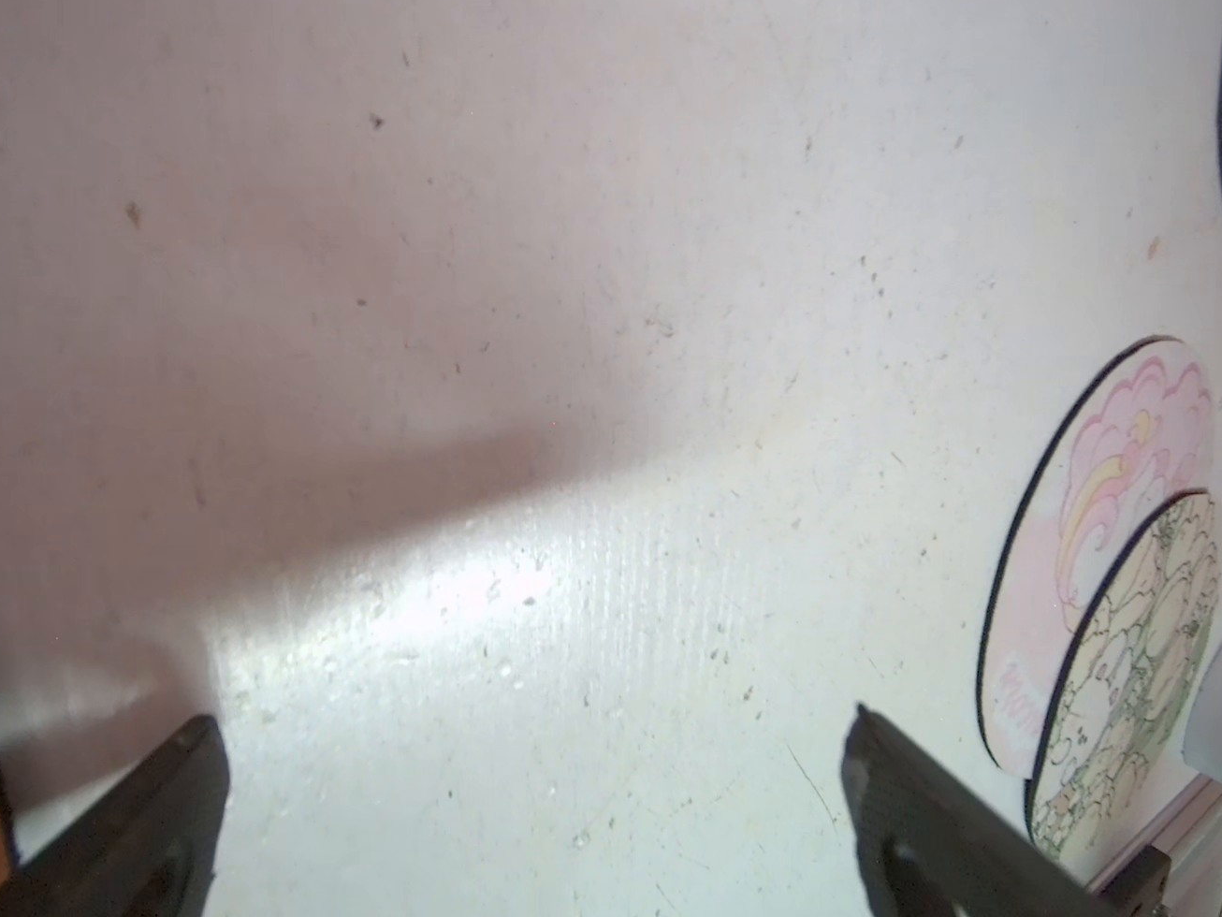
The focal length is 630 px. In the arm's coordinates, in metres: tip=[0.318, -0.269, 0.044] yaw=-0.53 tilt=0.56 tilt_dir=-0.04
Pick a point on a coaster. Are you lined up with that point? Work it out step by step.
Coaster: pixel (1127, 452)
Where the gripper would land: (450, 650)
Offset right in the image ~ 0.284 m
Offset up in the image ~ -0.002 m
Image right, in the arm's axes = (cos(yaw), sin(yaw)) = (cos(-0.53), sin(-0.53)) = (0.863, -0.506)
Image up, in the arm's axes = (-sin(yaw), cos(yaw)) = (0.506, 0.863)
Move = offset right * image right + offset up * image up = 0.284 * (0.863, -0.506) + (-0.002) * (0.506, 0.863) = (0.244, -0.145) m
New position = tip + move = (0.318, -0.269) + (0.244, -0.145) = (0.562, -0.414) m
Length of the move = sqrt(0.244**2 + (-0.145)**2) = 0.284 m
Lined up (within 0.02 m)? 0.284 >= 0.02, so no
